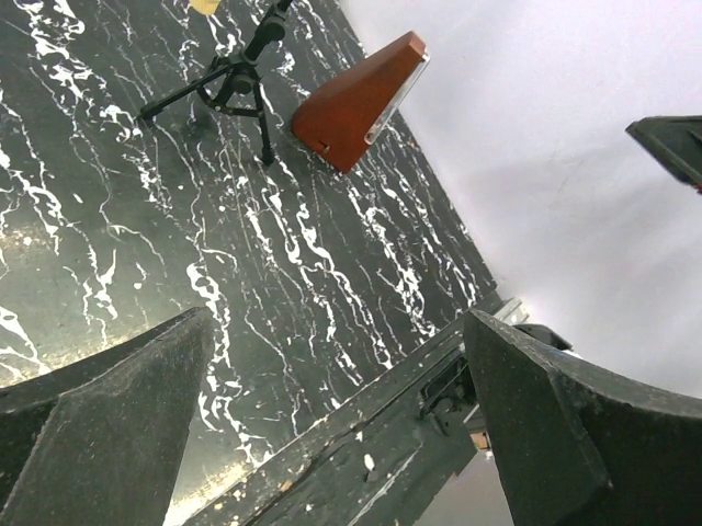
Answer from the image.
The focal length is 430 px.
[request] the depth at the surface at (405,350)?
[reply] 583 mm
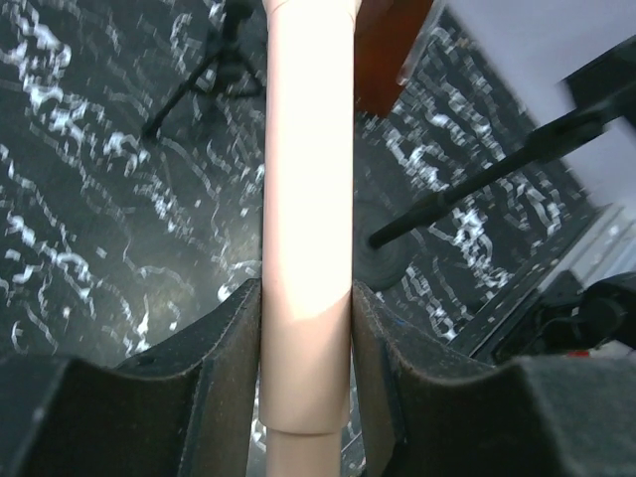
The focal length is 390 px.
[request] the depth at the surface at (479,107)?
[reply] 594 mm
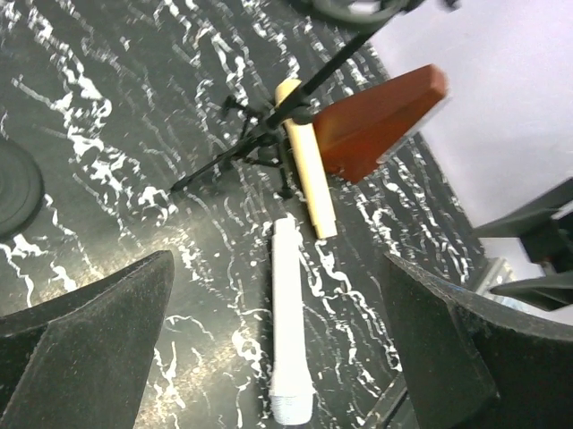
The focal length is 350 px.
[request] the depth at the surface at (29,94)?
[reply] 352 mm
